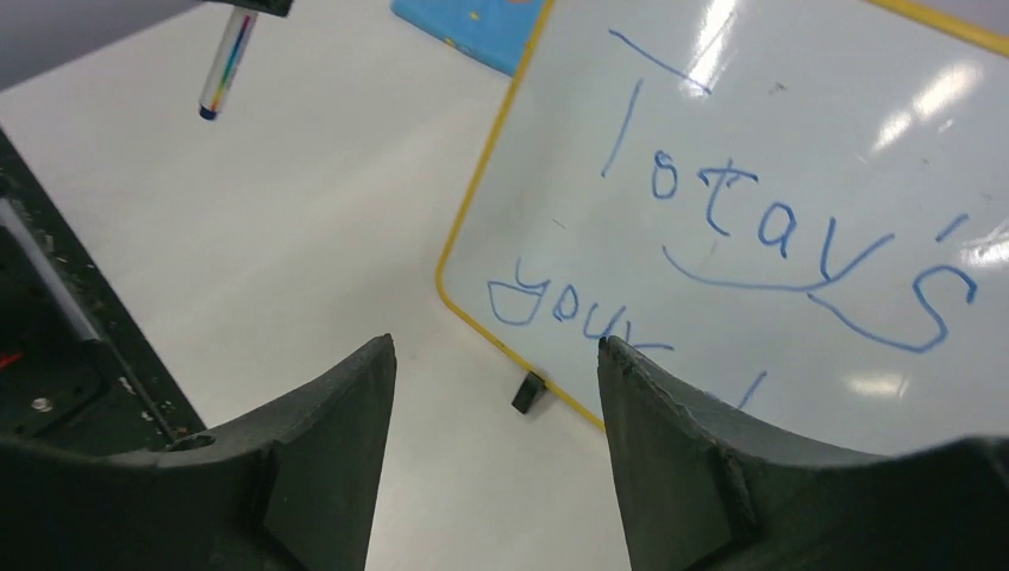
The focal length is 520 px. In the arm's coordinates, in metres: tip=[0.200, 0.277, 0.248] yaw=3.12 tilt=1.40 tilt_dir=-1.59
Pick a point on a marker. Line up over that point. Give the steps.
Marker: at (212, 106)
Going straight down, the gripper lands at: (488, 479)
Gap right in the image ~ -0.149 m
Gap up in the image ~ 0.155 m
Image right, in the arm's axes = (cos(yaw), sin(yaw)) = (cos(3.12), sin(3.12)) = (-1.000, 0.022)
Image up, in the arm's axes = (-sin(yaw), cos(yaw)) = (-0.022, -1.000)
Move = gap right * image right + gap up * image up = -0.149 * (-1.000, 0.022) + 0.155 * (-0.022, -1.000) = (0.146, -0.158) m
New position = tip + move = (0.200, 0.277) + (0.146, -0.158) = (0.346, 0.119) m
Length of the move = sqrt(0.146**2 + (-0.158)**2) = 0.215 m
Lined up before the move (within 0.02 m)? 0.215 >= 0.02, so no
